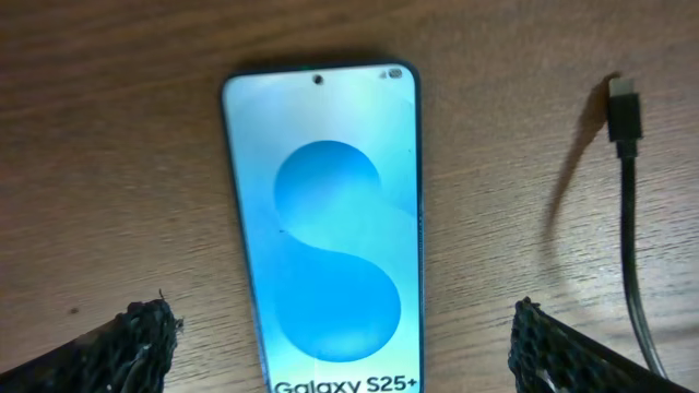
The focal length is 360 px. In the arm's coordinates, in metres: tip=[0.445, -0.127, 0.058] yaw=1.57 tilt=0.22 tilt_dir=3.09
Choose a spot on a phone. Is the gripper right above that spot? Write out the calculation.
Phone: pixel (323, 218)
Going straight down, the gripper lands at: (346, 246)
Gap right in the picture ≈ -0.010 m
Gap up in the picture ≈ 0.012 m
Picture right, in the arm's axes = (cos(yaw), sin(yaw)) = (cos(1.57), sin(1.57)) = (0.001, 1.000)
Picture up, in the arm's axes = (-sin(yaw), cos(yaw)) = (-1.000, 0.001)
Move = gap right · picture right + gap up · picture up = -0.010 · (0.001, 1.000) + 0.012 · (-1.000, 0.001) = (-0.012, -0.010) m
Goal = tip + move = (0.445, -0.127) + (-0.012, -0.010) = (0.433, -0.137) m
Distance to move = √((-0.012)² + (-0.010)²) = 0.016 m
Lined up (within 0.02 m)? 0.016 < 0.02, so yes
